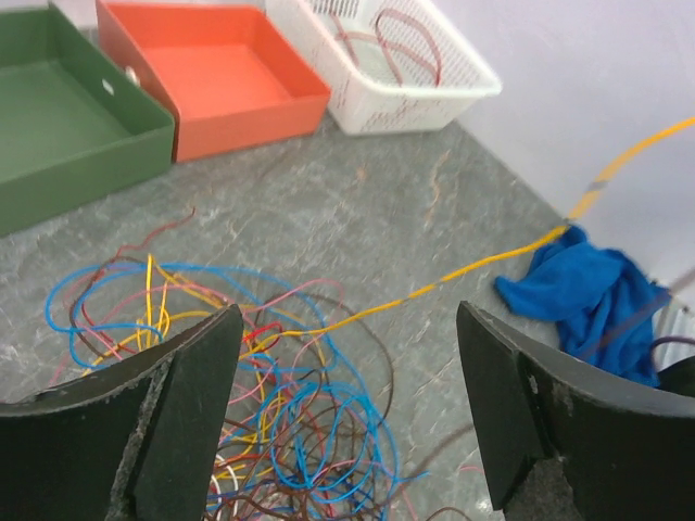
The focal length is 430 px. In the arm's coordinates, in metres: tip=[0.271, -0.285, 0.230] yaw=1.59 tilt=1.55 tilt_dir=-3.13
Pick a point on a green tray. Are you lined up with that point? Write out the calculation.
Green tray: pixel (83, 135)
Going straight down, the gripper lands at: (247, 460)
Gap right in the image: about -0.203 m
Gap up in the image: about 0.274 m
Image right, in the arm's axes = (cos(yaw), sin(yaw)) = (cos(1.59), sin(1.59)) = (-0.019, 1.000)
Image up, in the arm's axes = (-sin(yaw), cos(yaw)) = (-1.000, -0.019)
Move = gap right * image right + gap up * image up = -0.203 * (-0.019, 1.000) + 0.274 * (-1.000, -0.019) = (-0.270, -0.208) m
Goal = tip + move = (0.271, -0.285) + (-0.270, -0.208) = (0.001, -0.493) m
Distance to move = sqrt((-0.270)^2 + (-0.208)^2) = 0.341 m
Lined up (within 0.02 m)? 0.341 >= 0.02, so no
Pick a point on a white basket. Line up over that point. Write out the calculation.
White basket: pixel (370, 103)
Going straight down, the gripper lands at: (247, 460)
Gap right in the image: about 0.074 m
Gap up in the image: about 0.381 m
Image right, in the arm's axes = (cos(yaw), sin(yaw)) = (cos(1.59), sin(1.59)) = (-0.019, 1.000)
Image up, in the arm's axes = (-sin(yaw), cos(yaw)) = (-1.000, -0.019)
Move = gap right * image right + gap up * image up = 0.074 * (-0.019, 1.000) + 0.381 * (-1.000, -0.019) = (-0.382, 0.067) m
Goal = tip + move = (0.271, -0.285) + (-0.382, 0.067) = (-0.111, -0.218) m
Distance to move = sqrt((-0.382)^2 + 0.067^2) = 0.388 m
Lined up already (within 0.02 m)? 0.388 >= 0.02, so no
